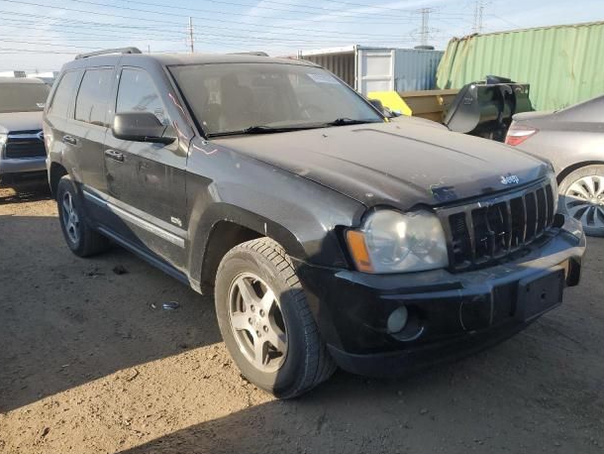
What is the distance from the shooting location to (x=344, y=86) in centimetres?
428

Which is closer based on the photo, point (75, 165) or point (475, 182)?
point (475, 182)

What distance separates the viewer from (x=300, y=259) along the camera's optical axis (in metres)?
2.42

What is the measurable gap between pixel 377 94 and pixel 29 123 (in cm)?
558

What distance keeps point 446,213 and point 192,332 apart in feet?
6.65

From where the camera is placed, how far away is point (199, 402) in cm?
280

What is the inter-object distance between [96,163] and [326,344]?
2690mm

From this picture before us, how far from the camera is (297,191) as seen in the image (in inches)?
96.9

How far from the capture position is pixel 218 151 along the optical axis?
2936 millimetres

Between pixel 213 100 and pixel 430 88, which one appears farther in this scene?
pixel 430 88

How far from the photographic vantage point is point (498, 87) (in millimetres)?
8788

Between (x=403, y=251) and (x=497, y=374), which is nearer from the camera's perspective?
(x=403, y=251)

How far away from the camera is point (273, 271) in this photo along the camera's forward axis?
2538 mm

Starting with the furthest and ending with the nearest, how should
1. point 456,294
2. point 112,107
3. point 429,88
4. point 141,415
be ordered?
point 429,88 → point 112,107 → point 141,415 → point 456,294

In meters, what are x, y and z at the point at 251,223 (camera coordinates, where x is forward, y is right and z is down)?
(2.67, -0.26, -0.02)

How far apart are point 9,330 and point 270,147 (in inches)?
92.0

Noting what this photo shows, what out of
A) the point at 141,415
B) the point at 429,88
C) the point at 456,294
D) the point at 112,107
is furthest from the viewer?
the point at 429,88

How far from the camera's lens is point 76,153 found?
4.54 meters

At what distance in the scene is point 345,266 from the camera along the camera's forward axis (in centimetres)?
227

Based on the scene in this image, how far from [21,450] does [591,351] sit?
10.4 feet

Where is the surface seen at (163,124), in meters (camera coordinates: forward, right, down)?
(3.28, -0.86, -0.64)

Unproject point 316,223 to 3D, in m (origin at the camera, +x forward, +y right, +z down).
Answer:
(2.35, 0.06, -0.02)

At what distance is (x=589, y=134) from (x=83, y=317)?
4995 mm
